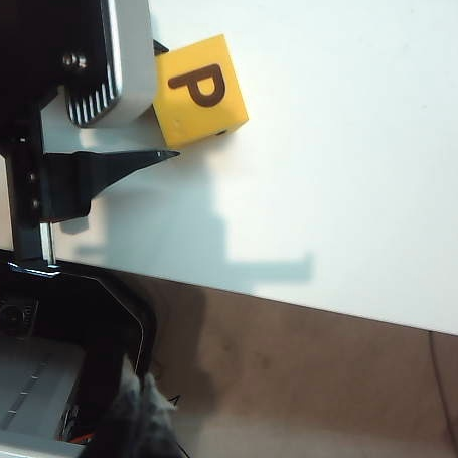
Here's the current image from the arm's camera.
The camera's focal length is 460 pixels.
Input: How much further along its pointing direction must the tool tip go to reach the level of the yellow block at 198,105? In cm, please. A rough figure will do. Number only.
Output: 20
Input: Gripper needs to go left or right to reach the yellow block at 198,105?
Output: right
